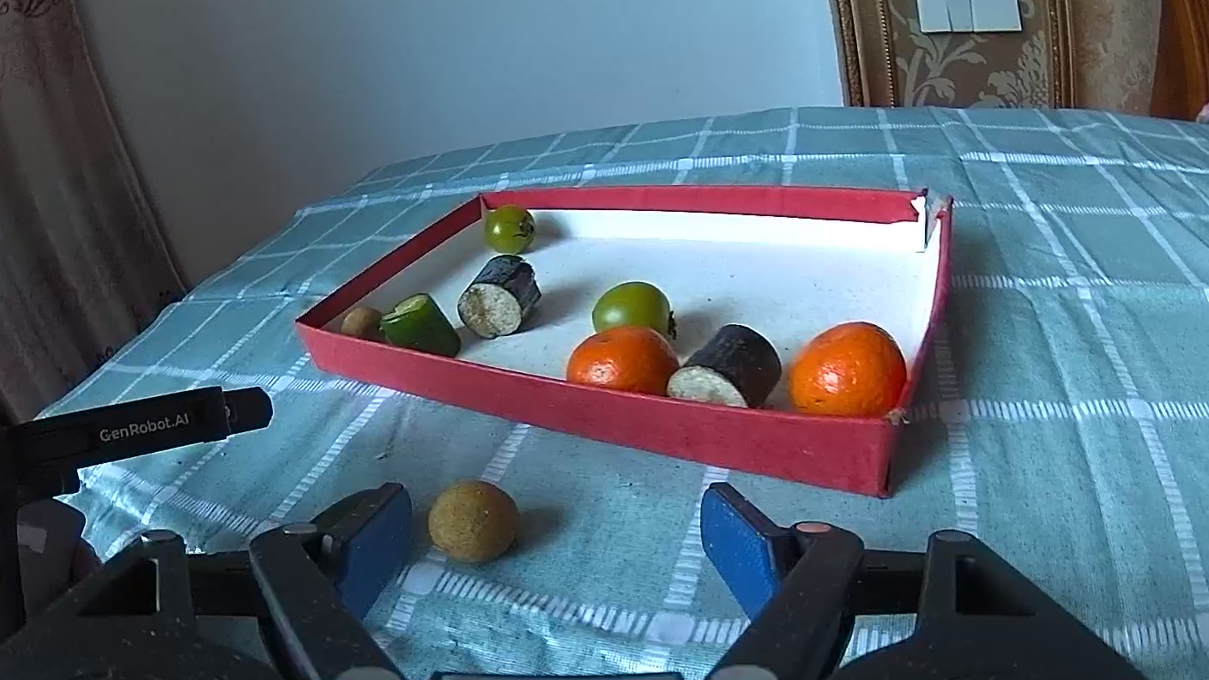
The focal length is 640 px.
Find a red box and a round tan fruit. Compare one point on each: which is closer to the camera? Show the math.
Red box: at (649, 426), depth ~ 23.2 cm
Round tan fruit: at (473, 519), depth ~ 20.9 cm
Compare the depths: 20.9 < 23.2
Closer to the camera: round tan fruit
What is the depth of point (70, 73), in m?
0.872
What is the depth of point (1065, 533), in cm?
15.3
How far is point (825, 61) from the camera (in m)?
0.806
